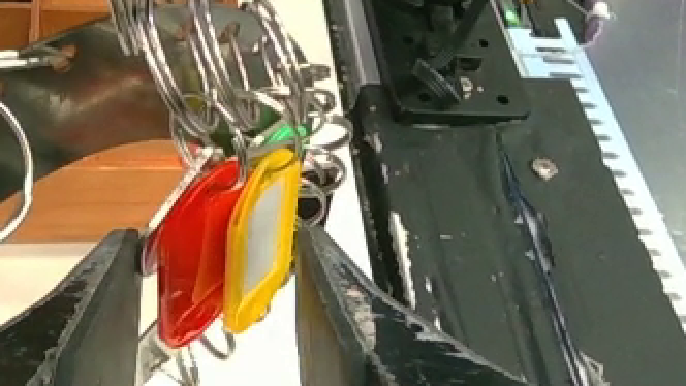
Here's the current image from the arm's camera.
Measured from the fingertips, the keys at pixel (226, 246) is 0.5 cm away.
